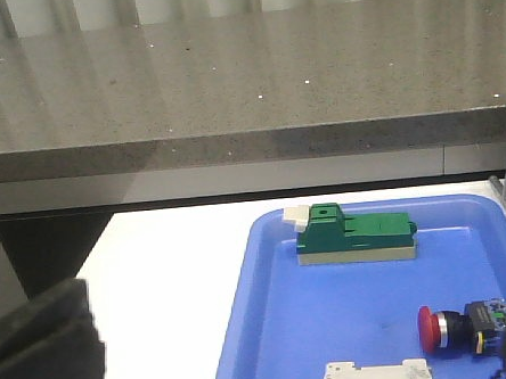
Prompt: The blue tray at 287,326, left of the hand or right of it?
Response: The blue tray at 287,326? left.

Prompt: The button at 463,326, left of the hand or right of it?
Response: The button at 463,326? right.

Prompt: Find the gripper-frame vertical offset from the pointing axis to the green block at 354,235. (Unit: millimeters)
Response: The gripper should go 151 millimeters down.

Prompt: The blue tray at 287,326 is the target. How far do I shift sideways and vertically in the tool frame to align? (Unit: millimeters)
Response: Move 14 millimeters left and 205 millimeters down.

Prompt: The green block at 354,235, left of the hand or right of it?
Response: The green block at 354,235? right.

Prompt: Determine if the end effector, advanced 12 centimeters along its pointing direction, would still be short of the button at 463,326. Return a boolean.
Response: True

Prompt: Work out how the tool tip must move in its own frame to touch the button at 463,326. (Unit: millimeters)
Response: Go 121 millimeters right, 170 millimeters down and 270 millimeters forward.

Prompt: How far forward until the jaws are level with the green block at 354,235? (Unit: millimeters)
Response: About 399 millimeters along the axis.

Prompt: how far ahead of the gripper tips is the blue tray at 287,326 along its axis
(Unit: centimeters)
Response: Something like 32.4 centimeters.

